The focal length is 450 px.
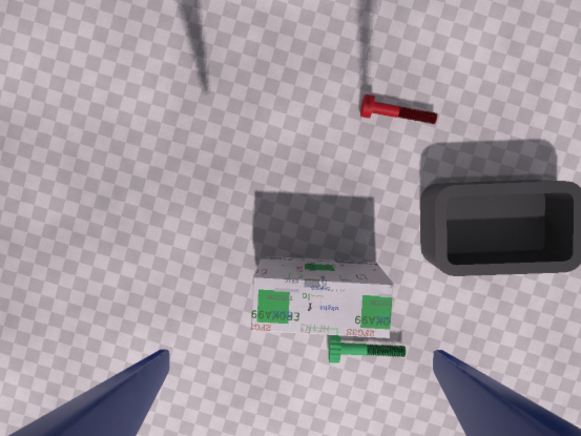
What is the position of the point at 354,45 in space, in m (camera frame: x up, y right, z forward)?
(0.116, 0.043, 0.300)

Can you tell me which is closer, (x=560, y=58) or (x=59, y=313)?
(x=560, y=58)

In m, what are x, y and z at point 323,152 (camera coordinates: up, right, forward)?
(0.045, 0.022, 0.309)

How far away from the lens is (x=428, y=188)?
0.304m

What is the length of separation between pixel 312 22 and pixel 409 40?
2.60 inches

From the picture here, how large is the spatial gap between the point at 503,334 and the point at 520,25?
0.212 m

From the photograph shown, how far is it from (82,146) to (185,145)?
71 mm

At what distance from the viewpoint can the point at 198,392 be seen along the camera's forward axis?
329 millimetres

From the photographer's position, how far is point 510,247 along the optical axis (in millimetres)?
309

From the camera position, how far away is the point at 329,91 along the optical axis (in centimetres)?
30.4

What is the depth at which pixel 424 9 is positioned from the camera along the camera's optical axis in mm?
297

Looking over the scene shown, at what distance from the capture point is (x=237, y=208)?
314mm

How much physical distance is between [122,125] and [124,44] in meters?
0.054

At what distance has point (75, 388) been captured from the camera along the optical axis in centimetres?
33.1

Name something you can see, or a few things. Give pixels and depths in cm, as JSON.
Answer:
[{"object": "tray", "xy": [503, 227], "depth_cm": 30.7}, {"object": "bolt", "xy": [360, 349], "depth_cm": 30.9}, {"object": "box", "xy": [322, 297], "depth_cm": 25.7}]

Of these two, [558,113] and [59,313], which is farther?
[59,313]

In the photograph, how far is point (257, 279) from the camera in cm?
25.7
